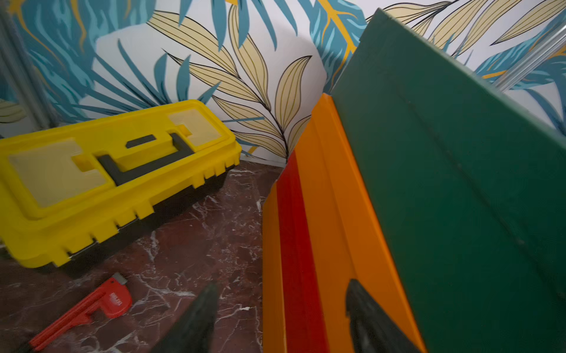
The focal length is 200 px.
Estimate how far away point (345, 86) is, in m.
0.287
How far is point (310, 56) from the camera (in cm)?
49.7
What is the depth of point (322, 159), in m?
0.296
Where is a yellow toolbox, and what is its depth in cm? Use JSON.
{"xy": [89, 177], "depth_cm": 27.8}
